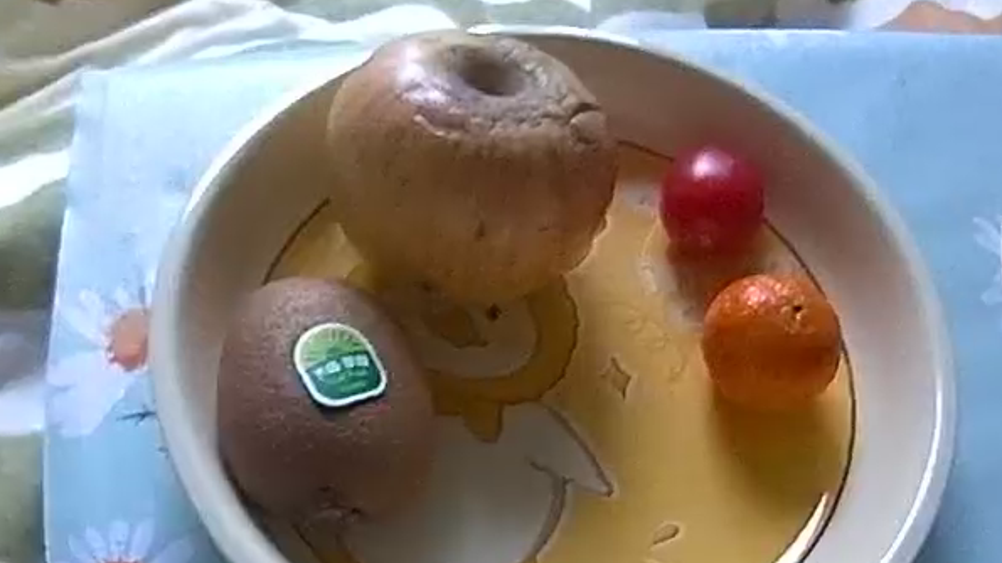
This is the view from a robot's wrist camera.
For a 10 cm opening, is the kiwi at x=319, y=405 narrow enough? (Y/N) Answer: Y
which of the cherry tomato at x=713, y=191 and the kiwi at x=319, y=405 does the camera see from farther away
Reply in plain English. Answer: That's the cherry tomato.
